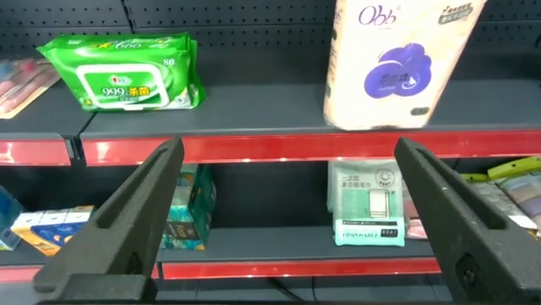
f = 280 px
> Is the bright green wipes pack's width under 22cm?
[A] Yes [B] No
A
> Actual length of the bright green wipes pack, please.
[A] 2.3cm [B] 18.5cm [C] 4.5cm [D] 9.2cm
B
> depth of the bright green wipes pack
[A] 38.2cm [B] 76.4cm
A
